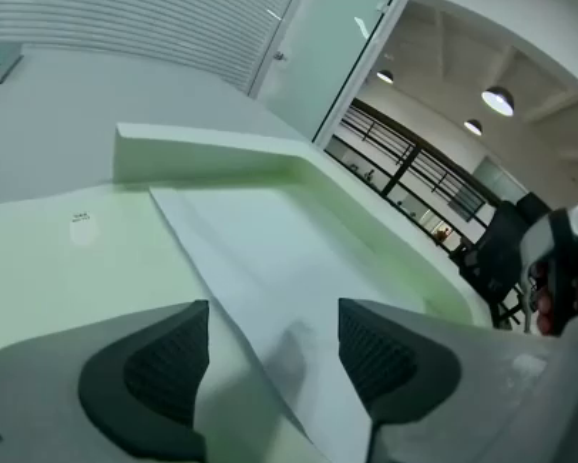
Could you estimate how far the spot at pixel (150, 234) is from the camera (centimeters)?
Approx. 14.9cm.
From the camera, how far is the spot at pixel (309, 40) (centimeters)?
Approx. 127.9cm.
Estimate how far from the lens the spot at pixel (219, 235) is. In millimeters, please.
Approx. 180mm.
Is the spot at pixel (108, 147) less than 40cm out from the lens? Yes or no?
Yes.
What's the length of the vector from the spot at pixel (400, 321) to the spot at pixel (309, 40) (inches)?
Approx. 76.4in.
